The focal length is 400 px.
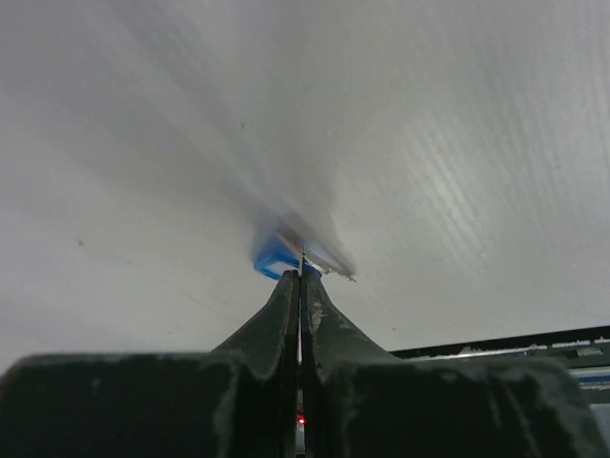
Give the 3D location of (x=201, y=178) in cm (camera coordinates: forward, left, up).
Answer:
(14.2, 3.7, 1.8)

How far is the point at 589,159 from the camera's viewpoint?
11.6 cm

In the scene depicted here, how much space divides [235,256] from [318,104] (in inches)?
3.66

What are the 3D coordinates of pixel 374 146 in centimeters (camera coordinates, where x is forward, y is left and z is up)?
(12.2, -2.1, 2.5)

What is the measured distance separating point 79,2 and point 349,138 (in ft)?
0.252

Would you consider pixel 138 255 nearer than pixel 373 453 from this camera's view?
No

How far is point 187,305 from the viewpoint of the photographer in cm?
23.6

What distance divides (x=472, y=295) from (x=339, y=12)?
0.147 metres

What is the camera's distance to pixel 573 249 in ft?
0.501

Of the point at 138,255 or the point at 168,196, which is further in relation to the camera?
the point at 138,255

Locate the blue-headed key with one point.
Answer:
(276, 257)

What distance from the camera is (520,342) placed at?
0.754ft

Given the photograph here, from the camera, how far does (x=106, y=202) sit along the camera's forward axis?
160 mm

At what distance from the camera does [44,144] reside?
13.6 centimetres

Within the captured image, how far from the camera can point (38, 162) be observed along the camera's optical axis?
144mm

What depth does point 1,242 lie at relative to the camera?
19.6cm

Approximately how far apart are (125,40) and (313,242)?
0.099m

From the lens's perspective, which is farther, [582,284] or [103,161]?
[582,284]
